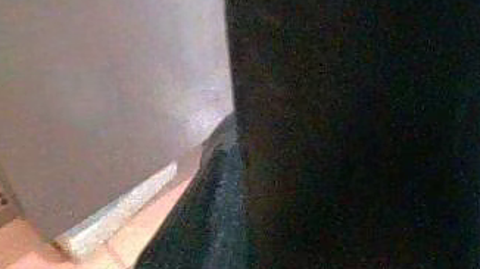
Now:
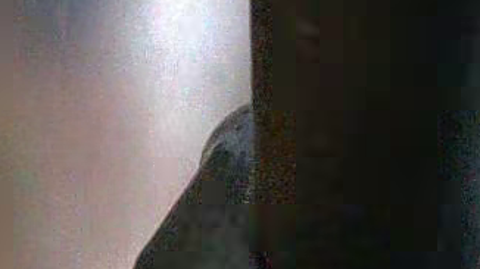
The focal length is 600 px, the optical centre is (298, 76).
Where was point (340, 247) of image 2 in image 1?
on the gripper
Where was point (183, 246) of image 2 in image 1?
on the gripper
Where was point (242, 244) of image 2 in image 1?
on the gripper
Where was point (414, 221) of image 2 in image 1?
on the gripper
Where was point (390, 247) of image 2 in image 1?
on the gripper
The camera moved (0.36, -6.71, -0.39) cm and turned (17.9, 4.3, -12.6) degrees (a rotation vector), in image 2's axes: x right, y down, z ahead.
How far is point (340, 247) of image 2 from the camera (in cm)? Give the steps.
Match in image 1: it moves with the camera, so can't triangulate
Depth by eye ≈ 5.6 cm
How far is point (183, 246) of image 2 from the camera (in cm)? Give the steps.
Match in image 1: it moves with the camera, so can't triangulate
Depth by eye ≈ 6.3 cm
